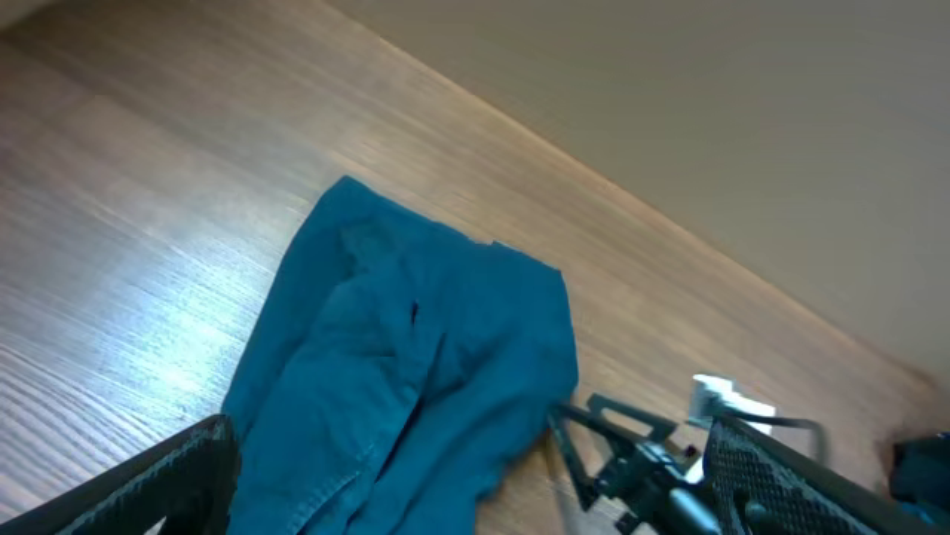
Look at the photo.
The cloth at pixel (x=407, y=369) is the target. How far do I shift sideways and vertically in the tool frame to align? left by 2.4 in, down by 8.1 in
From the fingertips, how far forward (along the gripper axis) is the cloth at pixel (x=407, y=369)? approximately 11.3 in
